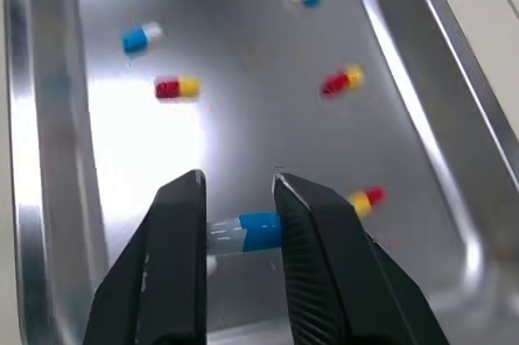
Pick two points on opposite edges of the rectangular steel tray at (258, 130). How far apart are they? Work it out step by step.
Physical size ≈ 21.4 cm
Edges: (12, 141), (505, 120)
Size in the image = √((505 - 12)² + (141 - 120)²) = 493 px
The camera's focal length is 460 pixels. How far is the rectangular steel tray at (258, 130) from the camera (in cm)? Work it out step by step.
Depth = focal length × physical size / size in the image = 460 × 21.4 / 493 = 20.0 cm
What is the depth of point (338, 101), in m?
0.224
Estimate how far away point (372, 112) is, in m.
0.224
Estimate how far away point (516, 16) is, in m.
0.259
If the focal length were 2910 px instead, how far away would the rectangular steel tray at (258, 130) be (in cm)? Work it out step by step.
Depth = focal length × physical size / size in the image = 2910 × 21.4 / 493 = 126.3 cm
